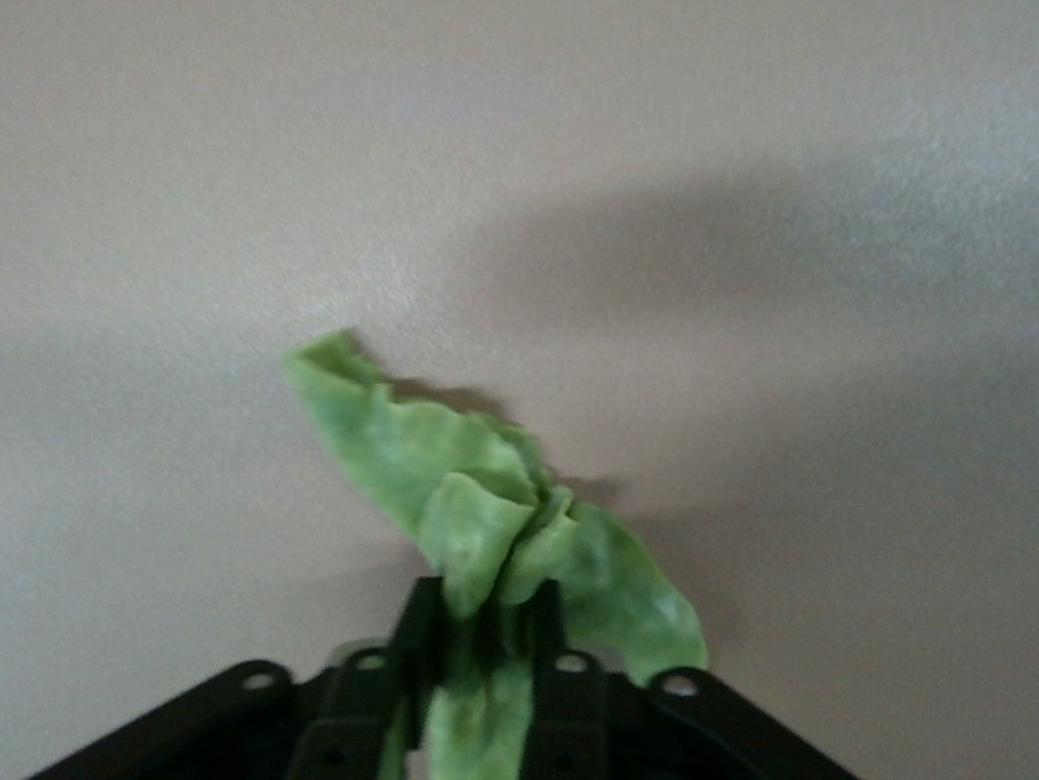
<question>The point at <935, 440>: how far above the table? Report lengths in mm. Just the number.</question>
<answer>0</answer>
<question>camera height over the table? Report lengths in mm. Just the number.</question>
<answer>152</answer>
